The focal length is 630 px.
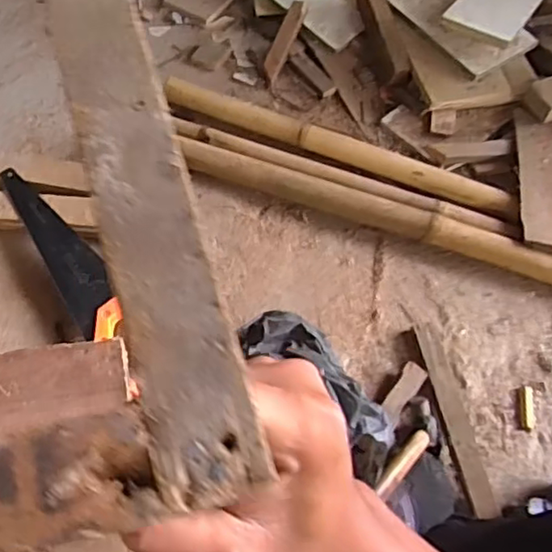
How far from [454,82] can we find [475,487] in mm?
686

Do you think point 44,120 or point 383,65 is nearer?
point 44,120

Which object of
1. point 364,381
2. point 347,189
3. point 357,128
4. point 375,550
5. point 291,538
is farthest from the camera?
point 357,128

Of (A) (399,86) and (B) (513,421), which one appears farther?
(A) (399,86)

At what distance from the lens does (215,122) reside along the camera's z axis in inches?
44.54

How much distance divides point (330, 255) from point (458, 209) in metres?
0.220

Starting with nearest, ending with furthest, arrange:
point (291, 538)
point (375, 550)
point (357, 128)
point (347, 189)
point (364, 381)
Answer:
1. point (291, 538)
2. point (375, 550)
3. point (364, 381)
4. point (347, 189)
5. point (357, 128)

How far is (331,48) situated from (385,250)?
1.486 ft

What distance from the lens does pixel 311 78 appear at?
3.974 feet

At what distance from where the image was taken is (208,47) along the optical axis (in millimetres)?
1208

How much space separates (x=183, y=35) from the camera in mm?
1249

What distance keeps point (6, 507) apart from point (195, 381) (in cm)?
6.3

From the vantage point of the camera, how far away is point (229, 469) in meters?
0.174

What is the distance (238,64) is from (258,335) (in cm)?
62.3

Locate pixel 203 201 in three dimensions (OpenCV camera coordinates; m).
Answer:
(-0.122, -0.124, 1.029)

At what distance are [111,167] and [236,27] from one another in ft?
3.905

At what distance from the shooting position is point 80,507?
0.166m

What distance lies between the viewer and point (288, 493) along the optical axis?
22.0cm

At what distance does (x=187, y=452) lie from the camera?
17.5 cm

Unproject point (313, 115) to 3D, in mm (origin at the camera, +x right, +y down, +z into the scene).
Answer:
(66, -299, 1180)

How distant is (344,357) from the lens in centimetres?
93.2

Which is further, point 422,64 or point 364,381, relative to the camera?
point 422,64

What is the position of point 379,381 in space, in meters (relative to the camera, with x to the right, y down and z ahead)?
(0.139, 0.146, 0.920)
